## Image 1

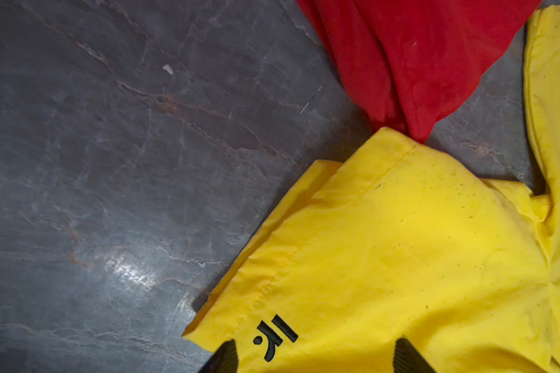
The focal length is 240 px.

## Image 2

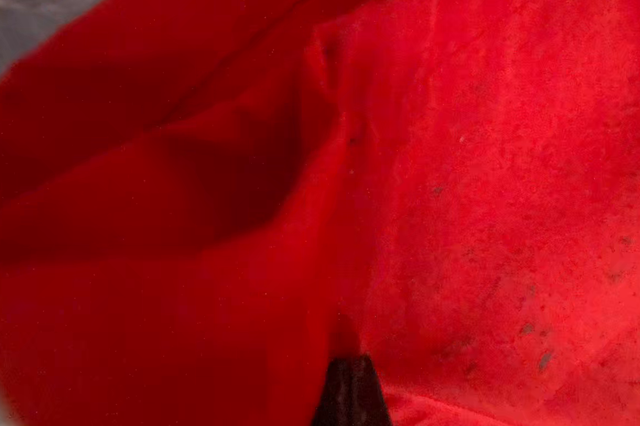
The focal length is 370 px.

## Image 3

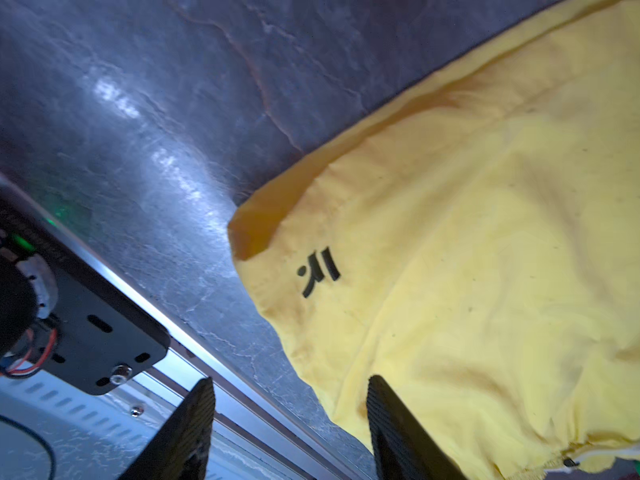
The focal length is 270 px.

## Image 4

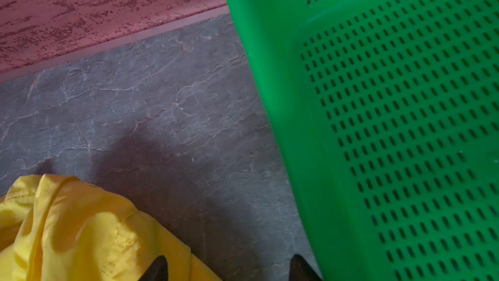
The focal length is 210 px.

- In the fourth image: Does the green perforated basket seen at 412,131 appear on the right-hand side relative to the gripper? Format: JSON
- {"estimate": true}
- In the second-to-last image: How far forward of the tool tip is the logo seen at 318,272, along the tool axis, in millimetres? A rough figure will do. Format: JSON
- {"estimate_mm": 77}
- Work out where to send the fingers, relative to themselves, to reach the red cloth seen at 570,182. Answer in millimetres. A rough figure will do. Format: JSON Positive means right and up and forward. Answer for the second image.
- {"right_mm": 65, "up_mm": 36, "forward_mm": 32}
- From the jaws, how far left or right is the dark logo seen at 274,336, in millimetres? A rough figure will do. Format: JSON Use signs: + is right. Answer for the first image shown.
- {"right_mm": -29}
